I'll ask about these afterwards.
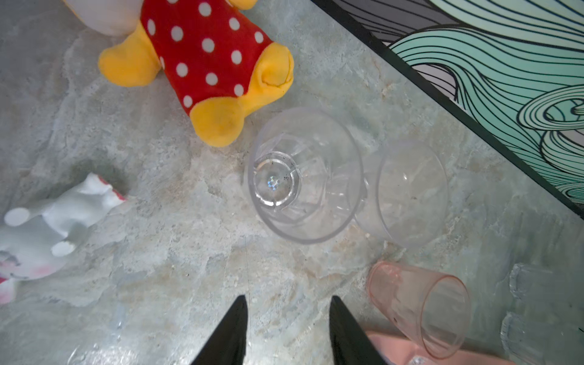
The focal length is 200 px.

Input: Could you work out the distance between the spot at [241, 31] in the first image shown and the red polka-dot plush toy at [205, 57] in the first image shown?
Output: 32 mm
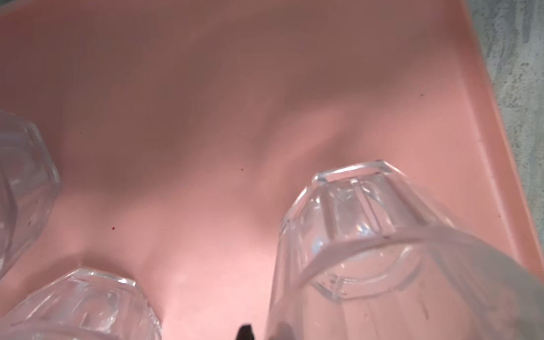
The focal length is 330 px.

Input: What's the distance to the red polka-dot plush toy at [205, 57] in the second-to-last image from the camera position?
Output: 142 mm
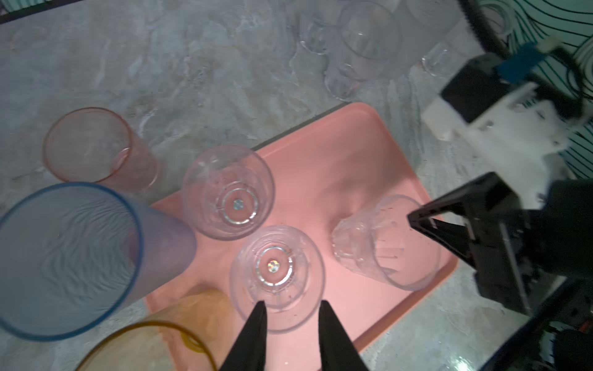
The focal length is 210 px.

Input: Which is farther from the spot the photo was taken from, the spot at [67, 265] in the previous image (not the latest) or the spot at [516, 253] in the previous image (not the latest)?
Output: the spot at [516, 253] in the previous image (not the latest)
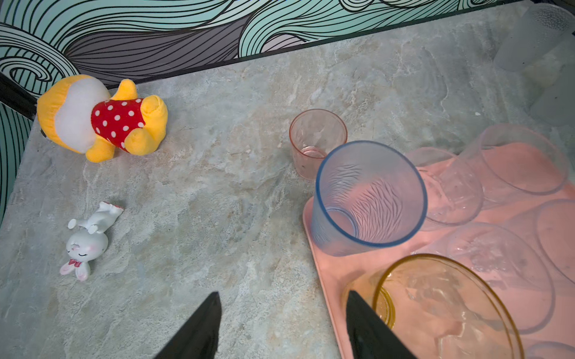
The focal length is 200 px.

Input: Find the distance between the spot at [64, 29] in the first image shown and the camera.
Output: 160 mm
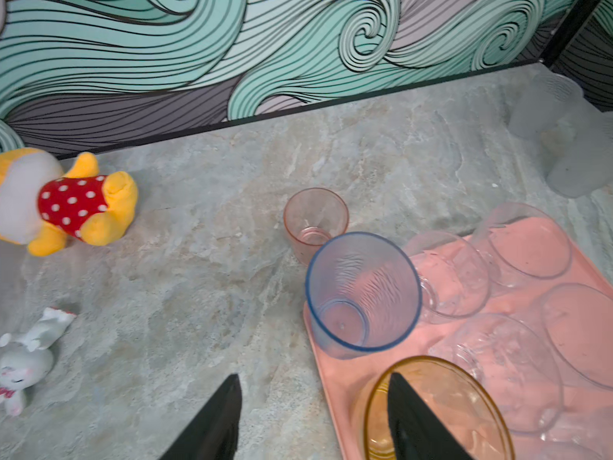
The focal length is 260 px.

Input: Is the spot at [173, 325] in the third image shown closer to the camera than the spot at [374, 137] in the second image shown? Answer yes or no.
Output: yes
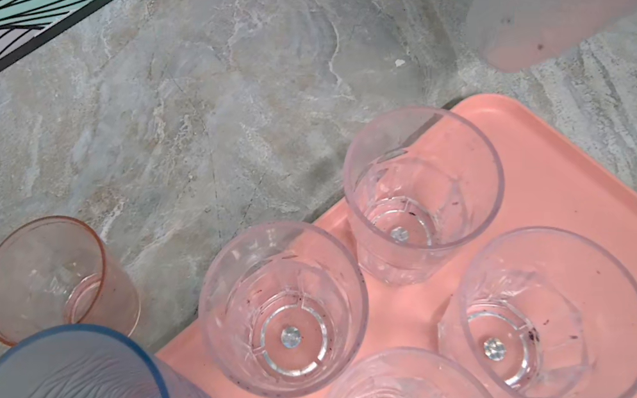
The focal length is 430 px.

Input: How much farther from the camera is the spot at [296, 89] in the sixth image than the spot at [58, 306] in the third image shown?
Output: 255 mm
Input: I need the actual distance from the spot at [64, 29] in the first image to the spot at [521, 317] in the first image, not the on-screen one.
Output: 745 mm
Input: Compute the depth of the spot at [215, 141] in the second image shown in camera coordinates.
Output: 162 mm
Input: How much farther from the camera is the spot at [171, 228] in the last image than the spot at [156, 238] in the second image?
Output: 169 mm
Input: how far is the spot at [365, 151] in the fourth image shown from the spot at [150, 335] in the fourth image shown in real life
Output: 314 mm
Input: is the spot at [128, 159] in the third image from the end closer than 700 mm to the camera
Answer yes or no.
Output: yes
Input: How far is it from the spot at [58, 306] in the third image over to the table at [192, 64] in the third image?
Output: 304 mm
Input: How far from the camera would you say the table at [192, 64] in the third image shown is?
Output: 312 mm
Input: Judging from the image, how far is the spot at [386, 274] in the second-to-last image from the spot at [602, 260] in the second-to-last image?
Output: 360 mm
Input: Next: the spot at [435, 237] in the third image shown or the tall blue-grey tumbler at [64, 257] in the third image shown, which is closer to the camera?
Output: the tall blue-grey tumbler at [64, 257] in the third image shown
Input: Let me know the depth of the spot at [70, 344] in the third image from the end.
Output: 245 mm
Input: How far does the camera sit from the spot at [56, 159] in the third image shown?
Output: 195 mm
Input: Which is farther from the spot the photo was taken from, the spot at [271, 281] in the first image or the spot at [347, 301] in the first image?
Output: the spot at [347, 301] in the first image
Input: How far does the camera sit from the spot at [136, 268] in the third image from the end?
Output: 276 mm
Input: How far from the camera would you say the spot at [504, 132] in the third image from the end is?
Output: 337 mm
